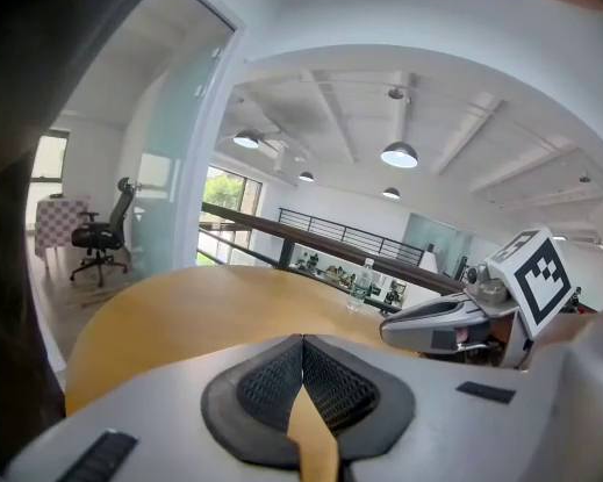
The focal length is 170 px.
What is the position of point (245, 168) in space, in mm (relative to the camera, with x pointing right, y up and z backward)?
(-1718, 2241, -5100)

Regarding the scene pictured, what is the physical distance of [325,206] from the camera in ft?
21.280

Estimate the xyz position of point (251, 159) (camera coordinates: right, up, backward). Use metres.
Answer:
(-1.516, 2.493, -4.999)

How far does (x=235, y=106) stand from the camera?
336.7cm

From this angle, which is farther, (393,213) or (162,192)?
(393,213)

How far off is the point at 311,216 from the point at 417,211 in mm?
3794

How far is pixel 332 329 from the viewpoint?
0.538 meters

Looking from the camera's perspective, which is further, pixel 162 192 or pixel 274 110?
pixel 274 110

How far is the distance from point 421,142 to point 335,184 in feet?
10.238

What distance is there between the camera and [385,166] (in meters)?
5.442

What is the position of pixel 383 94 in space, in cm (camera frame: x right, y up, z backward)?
(153.2, 276.1, -257.6)

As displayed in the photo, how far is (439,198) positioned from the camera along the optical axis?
491.0 cm

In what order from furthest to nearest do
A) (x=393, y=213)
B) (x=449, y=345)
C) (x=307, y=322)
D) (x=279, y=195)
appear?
1. (x=279, y=195)
2. (x=393, y=213)
3. (x=307, y=322)
4. (x=449, y=345)

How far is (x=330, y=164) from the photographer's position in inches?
240.81

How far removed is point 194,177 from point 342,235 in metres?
5.861

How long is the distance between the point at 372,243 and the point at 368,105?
4.437m

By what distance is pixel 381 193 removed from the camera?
222.78 inches

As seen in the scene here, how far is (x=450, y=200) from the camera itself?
476.6 cm

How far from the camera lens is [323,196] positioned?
6473 millimetres

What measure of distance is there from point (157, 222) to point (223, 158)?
3.903 m

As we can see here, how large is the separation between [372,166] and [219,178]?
5.022 meters

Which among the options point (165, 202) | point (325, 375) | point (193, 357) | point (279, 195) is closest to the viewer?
point (325, 375)

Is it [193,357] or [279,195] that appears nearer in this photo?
[193,357]
